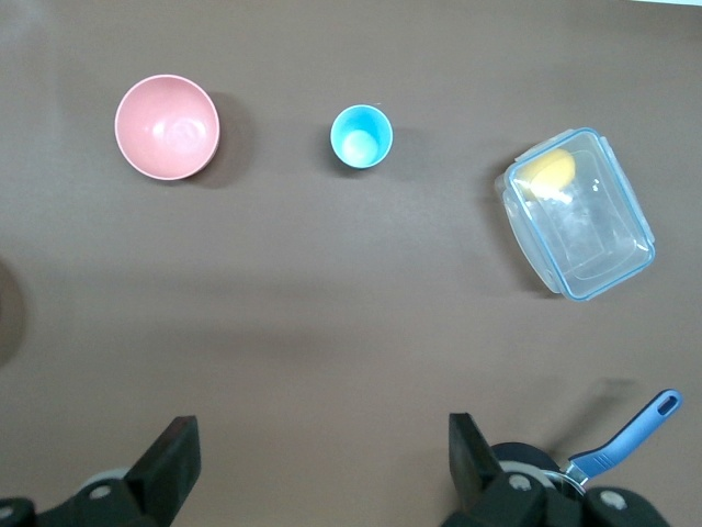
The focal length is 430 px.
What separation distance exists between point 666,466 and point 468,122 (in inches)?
23.67

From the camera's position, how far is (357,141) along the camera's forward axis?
59.6 centimetres

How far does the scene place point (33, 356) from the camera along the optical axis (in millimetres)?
620

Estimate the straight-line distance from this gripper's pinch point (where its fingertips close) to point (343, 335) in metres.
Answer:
0.462

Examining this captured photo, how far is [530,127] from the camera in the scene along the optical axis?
61.0 cm

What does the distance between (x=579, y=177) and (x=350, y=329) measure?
0.379 meters

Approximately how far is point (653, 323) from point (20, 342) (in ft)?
3.082

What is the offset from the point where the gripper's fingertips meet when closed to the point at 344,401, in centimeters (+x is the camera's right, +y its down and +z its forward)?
(-0.2, 14.2, 46.6)

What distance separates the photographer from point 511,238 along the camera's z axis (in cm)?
62.0

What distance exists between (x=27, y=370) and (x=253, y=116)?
50.0 centimetres

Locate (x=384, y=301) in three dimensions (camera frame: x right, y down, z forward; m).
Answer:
(0.045, 0.053, 0.623)

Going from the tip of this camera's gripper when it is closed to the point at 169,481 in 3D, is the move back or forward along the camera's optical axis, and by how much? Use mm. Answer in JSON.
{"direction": "back", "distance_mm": 40}

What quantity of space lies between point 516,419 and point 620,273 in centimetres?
25.9

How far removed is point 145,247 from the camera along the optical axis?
24.16 inches

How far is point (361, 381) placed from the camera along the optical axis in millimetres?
629

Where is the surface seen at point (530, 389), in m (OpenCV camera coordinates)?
(0.265, 0.186, 0.634)

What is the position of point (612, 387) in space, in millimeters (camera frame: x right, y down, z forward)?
(391, 184, 635)

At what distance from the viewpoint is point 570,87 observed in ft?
1.990

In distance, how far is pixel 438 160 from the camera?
0.611m

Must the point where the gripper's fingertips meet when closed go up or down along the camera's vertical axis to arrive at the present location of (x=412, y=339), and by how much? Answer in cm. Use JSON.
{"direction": "down", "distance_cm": 5.0}

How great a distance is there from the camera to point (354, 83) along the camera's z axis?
0.603 metres

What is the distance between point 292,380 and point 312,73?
1.460 feet
